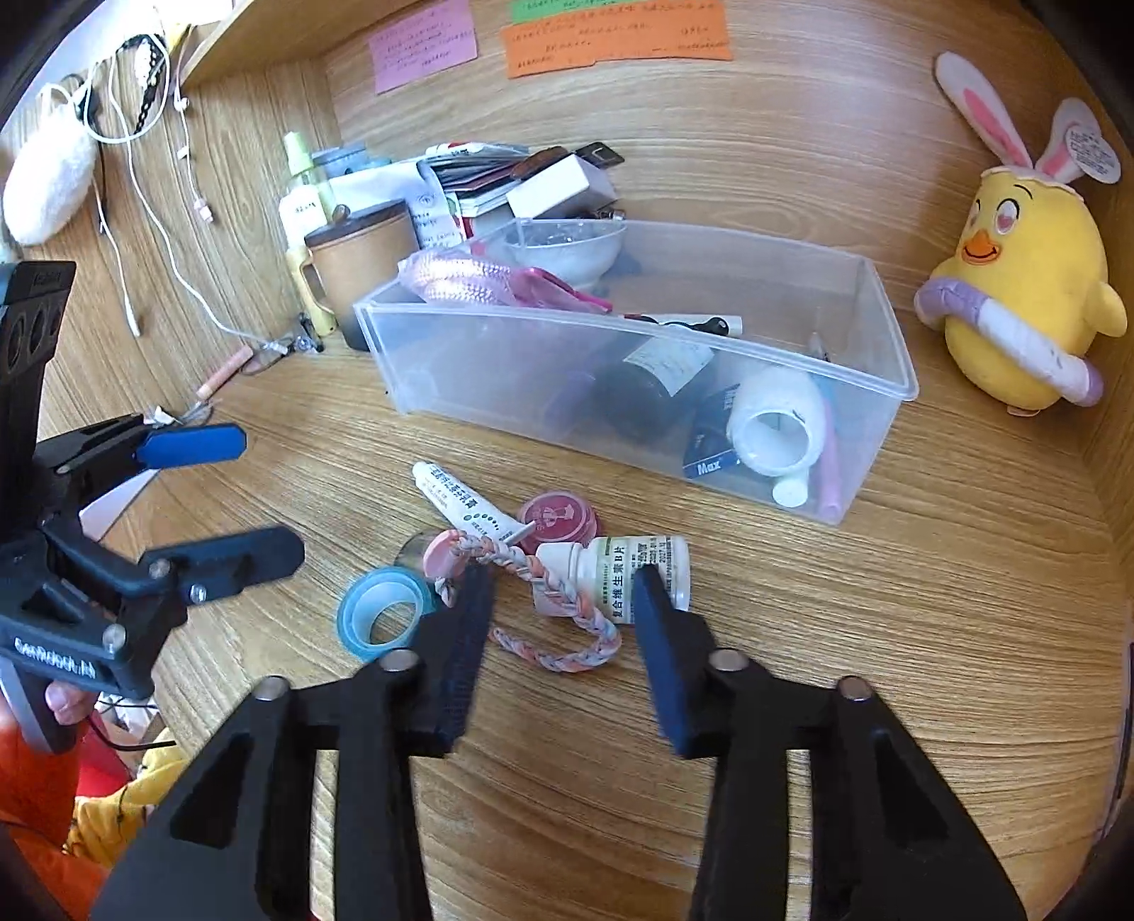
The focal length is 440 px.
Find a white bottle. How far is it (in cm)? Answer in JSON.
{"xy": [600, 570], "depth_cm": 13.0}
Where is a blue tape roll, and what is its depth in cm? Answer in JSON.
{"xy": [388, 586], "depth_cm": 15.2}
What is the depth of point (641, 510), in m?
0.182
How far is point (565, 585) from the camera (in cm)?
13.0
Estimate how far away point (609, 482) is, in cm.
19.6
